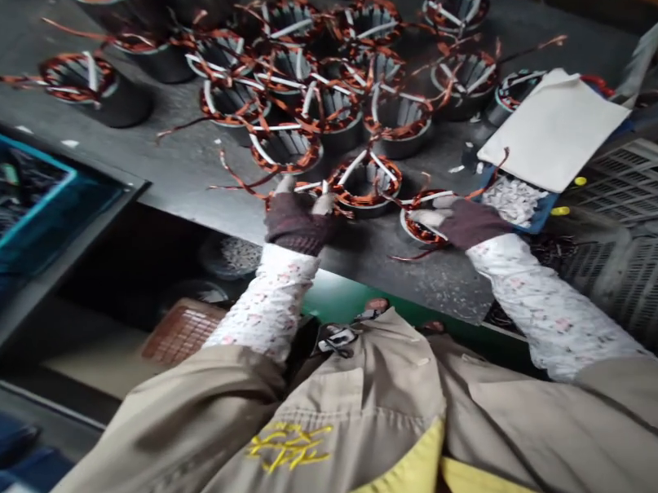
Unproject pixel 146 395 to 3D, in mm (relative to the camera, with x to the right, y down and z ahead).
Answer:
(-143, 159, 221)

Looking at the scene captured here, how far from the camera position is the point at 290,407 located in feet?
0.680

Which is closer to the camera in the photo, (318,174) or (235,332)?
(235,332)

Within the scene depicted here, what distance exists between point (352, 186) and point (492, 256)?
1.119 ft

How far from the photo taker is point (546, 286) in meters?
0.249

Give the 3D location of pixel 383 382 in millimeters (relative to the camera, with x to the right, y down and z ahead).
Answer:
(54, 177, 235)

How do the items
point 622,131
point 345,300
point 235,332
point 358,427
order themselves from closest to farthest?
point 358,427 → point 235,332 → point 622,131 → point 345,300

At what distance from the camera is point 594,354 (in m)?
0.206

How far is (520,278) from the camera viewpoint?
264 mm

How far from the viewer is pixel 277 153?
57.1cm

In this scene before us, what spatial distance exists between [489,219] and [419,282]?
243 millimetres

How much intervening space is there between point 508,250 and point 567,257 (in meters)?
1.011

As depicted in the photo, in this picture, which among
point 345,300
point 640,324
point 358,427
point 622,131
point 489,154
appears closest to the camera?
point 358,427

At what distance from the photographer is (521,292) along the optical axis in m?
0.263

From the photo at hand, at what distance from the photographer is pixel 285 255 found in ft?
1.082

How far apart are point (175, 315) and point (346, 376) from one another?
2.584 ft

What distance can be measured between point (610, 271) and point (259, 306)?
1113mm

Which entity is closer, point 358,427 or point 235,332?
point 358,427

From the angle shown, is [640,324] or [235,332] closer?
[235,332]

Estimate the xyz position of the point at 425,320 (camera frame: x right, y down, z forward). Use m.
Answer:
(0.455, 0.464, 1.125)

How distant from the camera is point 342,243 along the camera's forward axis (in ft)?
1.735

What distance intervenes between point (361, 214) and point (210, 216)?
312 mm

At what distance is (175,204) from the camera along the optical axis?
59.5cm
